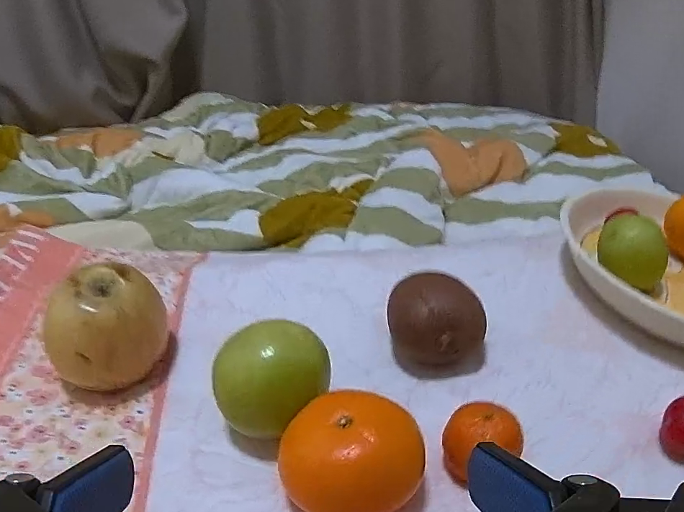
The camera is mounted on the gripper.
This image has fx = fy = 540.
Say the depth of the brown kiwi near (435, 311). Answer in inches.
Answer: approximately 10.5 in
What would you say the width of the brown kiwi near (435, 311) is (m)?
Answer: approximately 0.052 m
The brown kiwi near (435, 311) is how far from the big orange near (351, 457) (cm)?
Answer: approximately 10.3 cm
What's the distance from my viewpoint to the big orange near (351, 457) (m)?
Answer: approximately 0.194 m
